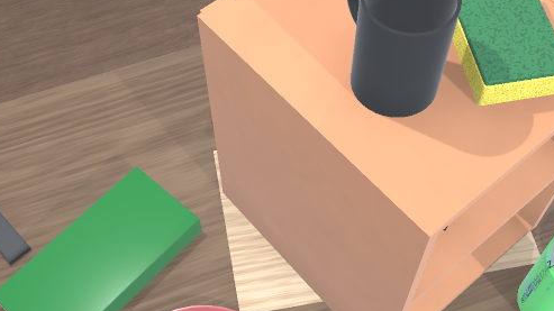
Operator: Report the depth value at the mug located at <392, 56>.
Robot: Looks like 56.2 centimetres.
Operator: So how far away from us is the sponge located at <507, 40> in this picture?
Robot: 62.2 centimetres from the camera.
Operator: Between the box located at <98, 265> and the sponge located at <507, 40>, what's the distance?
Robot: About 51.7 centimetres, straight-line.
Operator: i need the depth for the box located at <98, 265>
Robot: It's roughly 88.2 centimetres from the lens.
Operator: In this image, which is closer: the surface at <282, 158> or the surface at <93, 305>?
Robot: The surface at <282, 158>, I think.
